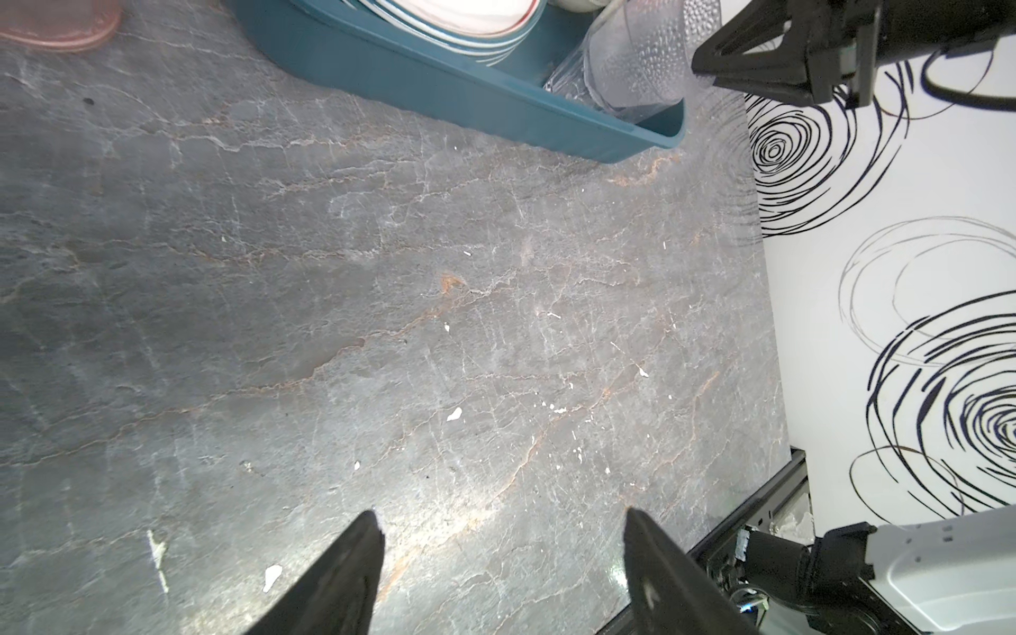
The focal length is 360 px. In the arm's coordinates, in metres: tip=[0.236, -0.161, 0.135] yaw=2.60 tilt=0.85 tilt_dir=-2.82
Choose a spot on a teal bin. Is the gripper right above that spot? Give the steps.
Teal bin: pixel (329, 43)
Going straight down, the gripper lands at: (359, 450)
Offset right in the picture ≈ -0.037 m
Offset up in the picture ≈ 0.174 m
Picture right, in the arm's axes = (cos(yaw), sin(yaw)) = (cos(2.60), sin(2.60)) = (-0.857, 0.516)
Picture up, in the arm's axes = (-sin(yaw), cos(yaw)) = (-0.516, -0.857)
Move = offset right · picture right + offset up · picture up = -0.037 · (-0.857, 0.516) + 0.174 · (-0.516, -0.857) = (-0.058, -0.168) m
Goal = tip + move = (0.236, -0.161) + (-0.058, -0.168) = (0.178, -0.329) m
Distance to move = √((-0.058)² + (-0.168)²) = 0.178 m
Lined up (within 0.02 m)? 0.178 ≥ 0.02, so no
